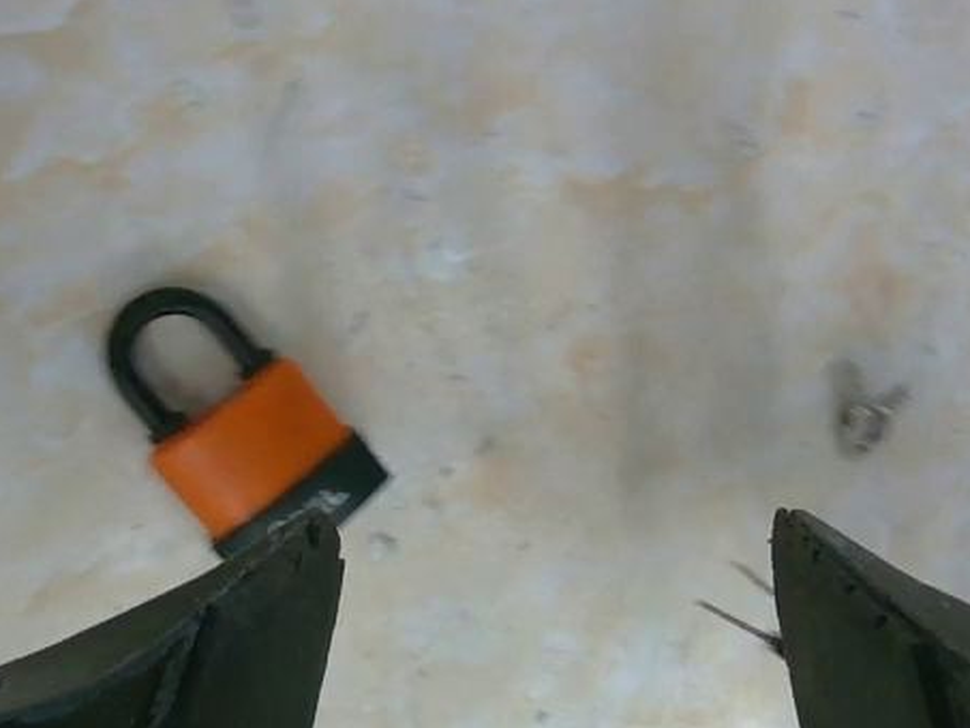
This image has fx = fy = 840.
1. Scanning the photo bottom row first and moving up, which gets encountered later, the padlock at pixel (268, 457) or the black shackle?
the black shackle
2. If the robot was trying to centre the padlock, did its aim overshoot to the left?
no
